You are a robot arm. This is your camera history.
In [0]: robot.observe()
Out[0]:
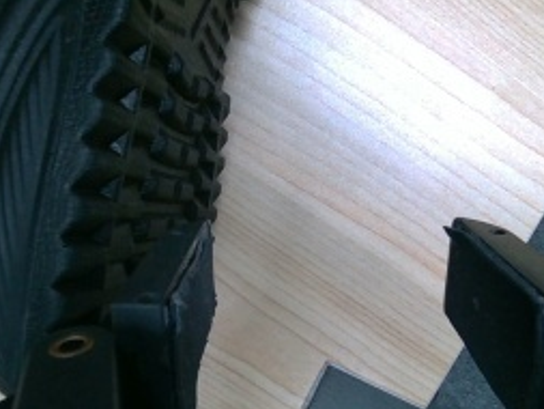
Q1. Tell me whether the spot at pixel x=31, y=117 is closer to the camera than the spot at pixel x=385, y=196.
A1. yes

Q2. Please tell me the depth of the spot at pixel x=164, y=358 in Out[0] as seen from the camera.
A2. About 7.0 centimetres.

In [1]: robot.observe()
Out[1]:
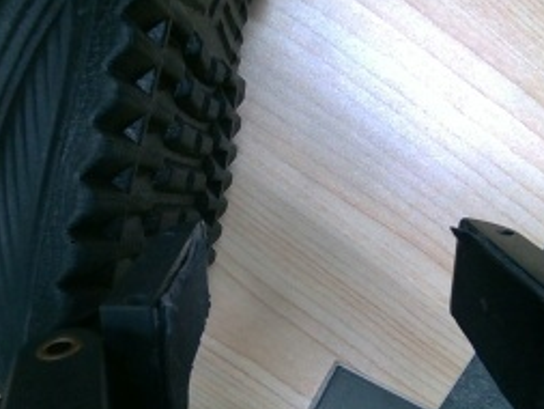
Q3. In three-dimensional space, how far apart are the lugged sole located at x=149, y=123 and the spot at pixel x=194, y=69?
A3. Looks like 2.7 centimetres.

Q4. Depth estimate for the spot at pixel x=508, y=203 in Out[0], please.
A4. It's about 18.0 centimetres away.

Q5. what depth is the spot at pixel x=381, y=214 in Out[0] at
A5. It's 17.7 centimetres away.

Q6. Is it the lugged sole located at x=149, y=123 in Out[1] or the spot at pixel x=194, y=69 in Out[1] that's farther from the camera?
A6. The spot at pixel x=194, y=69 in Out[1] lies farther out.

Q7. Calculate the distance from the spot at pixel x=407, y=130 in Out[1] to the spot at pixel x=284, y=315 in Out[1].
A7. Around 8.1 centimetres.

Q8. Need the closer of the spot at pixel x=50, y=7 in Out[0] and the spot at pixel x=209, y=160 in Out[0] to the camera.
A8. The spot at pixel x=50, y=7 in Out[0], I think.

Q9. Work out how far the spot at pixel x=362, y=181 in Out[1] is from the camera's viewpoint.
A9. About 17.0 centimetres from the camera.

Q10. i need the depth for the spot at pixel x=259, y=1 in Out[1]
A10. The depth is 17.1 centimetres.

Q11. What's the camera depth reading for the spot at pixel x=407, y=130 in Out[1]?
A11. About 17.1 centimetres from the camera.

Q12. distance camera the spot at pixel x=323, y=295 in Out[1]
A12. Close to 16.7 centimetres.

